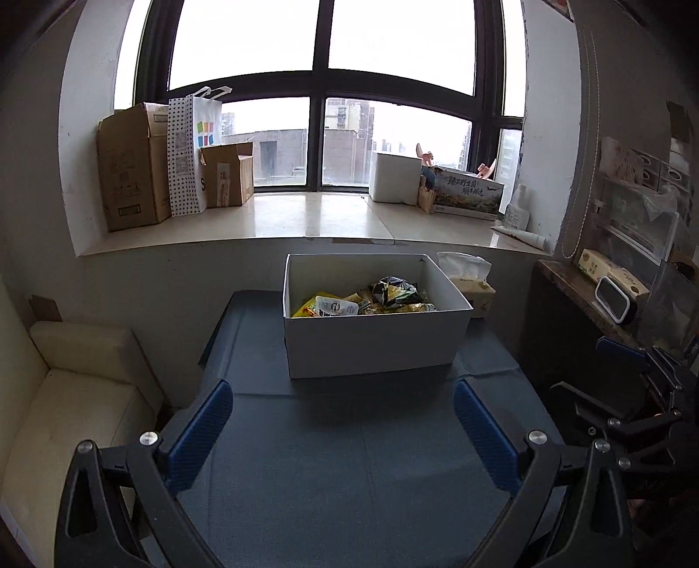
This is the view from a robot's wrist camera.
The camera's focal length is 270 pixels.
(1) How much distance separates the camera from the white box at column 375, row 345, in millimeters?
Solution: 392 millimeters
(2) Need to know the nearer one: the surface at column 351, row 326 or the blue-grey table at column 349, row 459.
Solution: The blue-grey table at column 349, row 459
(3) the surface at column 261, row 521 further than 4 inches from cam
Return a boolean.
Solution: True
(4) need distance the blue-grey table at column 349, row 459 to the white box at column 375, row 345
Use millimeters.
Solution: 168 millimeters
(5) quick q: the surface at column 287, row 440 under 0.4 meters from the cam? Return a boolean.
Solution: True
